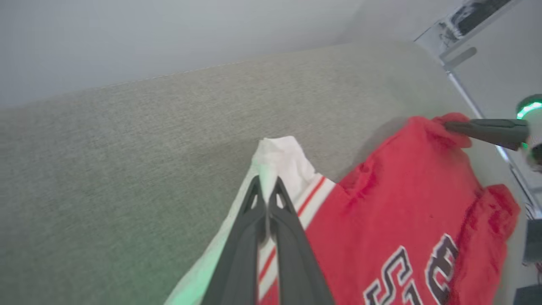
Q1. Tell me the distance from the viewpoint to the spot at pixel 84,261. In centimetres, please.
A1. Estimated at 12.2 centimetres.

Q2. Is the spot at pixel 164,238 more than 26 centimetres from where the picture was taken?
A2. No

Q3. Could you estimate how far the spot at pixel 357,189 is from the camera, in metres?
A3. Depth: 0.213 metres.

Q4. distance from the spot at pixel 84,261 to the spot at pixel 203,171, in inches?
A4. They're about 3.6 inches apart.

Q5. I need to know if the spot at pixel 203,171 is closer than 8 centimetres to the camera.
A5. No

